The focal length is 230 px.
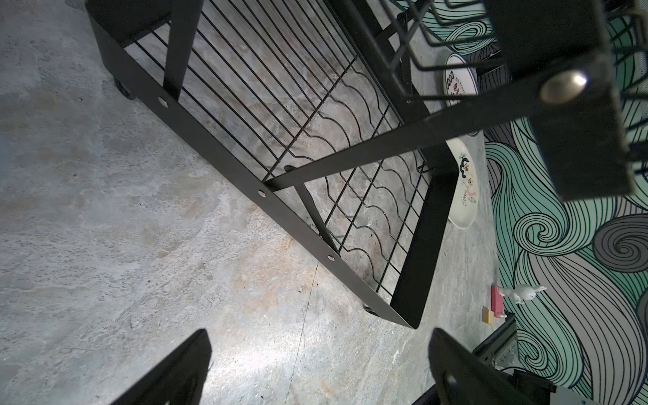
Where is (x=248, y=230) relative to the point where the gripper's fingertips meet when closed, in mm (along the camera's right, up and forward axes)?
(-77, 27, 157)

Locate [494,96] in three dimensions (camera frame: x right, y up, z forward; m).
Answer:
(0.053, 0.032, 0.069)

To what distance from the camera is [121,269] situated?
187 mm

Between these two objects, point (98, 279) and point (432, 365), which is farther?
point (98, 279)

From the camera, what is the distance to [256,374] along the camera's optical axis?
0.242 m

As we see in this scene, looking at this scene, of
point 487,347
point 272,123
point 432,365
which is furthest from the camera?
point 487,347

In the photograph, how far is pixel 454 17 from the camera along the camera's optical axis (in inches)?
22.19

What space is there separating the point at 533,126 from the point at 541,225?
31.42 inches

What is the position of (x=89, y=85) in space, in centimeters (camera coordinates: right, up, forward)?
(-18.8, 9.4, 18.6)

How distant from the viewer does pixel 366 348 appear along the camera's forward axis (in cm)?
33.5

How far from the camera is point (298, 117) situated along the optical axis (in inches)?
11.53

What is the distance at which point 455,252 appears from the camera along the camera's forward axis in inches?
20.32

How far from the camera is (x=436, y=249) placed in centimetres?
34.3

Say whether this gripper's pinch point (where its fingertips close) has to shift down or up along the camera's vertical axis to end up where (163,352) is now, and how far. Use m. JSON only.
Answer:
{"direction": "down", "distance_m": 0.067}

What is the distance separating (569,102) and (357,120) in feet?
0.991

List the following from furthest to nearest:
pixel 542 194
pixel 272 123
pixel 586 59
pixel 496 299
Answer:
pixel 542 194
pixel 496 299
pixel 272 123
pixel 586 59

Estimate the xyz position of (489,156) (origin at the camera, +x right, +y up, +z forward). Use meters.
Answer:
(0.547, 0.156, 0.732)

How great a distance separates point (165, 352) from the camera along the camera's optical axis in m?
0.199

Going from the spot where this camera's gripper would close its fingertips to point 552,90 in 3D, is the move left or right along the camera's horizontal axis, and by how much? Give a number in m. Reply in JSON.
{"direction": "right", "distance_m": 0.064}

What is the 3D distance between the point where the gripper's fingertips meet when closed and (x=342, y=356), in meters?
0.256

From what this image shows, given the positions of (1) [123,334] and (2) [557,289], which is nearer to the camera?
(1) [123,334]

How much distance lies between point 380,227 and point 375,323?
0.451ft

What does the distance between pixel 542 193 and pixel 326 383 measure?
0.747 meters

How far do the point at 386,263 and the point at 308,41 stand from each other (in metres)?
0.320

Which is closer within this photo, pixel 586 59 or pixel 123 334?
pixel 586 59

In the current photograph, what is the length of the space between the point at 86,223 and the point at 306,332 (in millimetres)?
236

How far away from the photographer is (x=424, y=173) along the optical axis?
1.456ft
